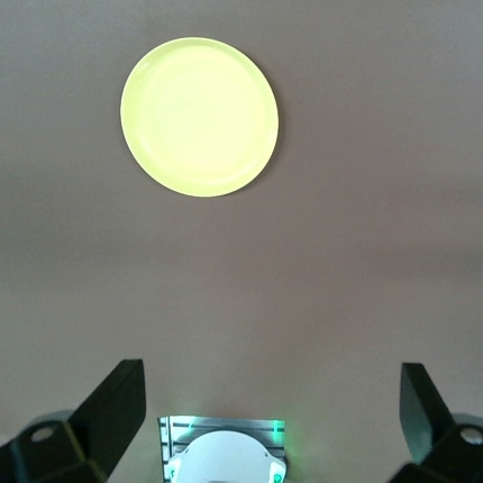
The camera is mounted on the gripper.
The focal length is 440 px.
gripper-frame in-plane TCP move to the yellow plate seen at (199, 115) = 115 mm to the left, then 138 mm up
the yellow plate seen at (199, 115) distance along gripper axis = 380 mm
